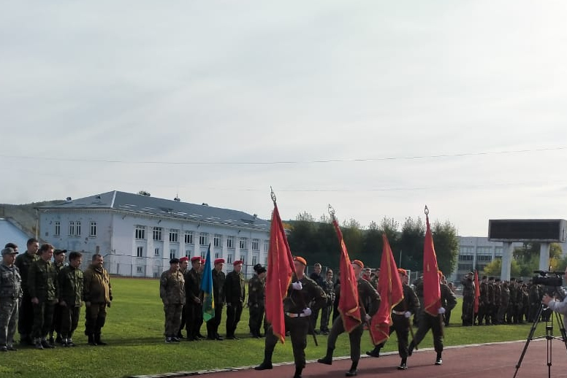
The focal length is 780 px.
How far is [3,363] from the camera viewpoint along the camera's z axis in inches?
506

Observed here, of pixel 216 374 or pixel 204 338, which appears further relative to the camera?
pixel 204 338

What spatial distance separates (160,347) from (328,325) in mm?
8820

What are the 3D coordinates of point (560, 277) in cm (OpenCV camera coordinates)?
(397, 127, 1136)

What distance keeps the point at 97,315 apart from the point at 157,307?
12.6 m

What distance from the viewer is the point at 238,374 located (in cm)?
1355

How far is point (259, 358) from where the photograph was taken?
1612cm

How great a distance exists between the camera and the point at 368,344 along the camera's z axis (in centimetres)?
2033

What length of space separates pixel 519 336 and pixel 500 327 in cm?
373

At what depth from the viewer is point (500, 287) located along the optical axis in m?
33.1

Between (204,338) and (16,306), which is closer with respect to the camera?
(16,306)

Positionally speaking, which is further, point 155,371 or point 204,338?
point 204,338

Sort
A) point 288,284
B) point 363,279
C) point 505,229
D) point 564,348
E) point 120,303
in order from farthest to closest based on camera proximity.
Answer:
point 505,229 → point 120,303 → point 564,348 → point 363,279 → point 288,284

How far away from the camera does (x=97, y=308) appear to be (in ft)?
52.7

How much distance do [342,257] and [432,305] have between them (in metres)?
3.33

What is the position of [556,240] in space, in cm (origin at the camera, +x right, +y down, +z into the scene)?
(2150, 408, 6260)

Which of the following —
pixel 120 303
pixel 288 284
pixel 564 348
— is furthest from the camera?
pixel 120 303

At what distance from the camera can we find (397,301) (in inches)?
644

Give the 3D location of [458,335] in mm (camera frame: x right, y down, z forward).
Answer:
(5628, 4720, 25363)

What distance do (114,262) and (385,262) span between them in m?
63.7

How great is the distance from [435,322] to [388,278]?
4.76ft

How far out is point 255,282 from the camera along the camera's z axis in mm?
20112

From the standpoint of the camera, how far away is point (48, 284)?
1486 centimetres
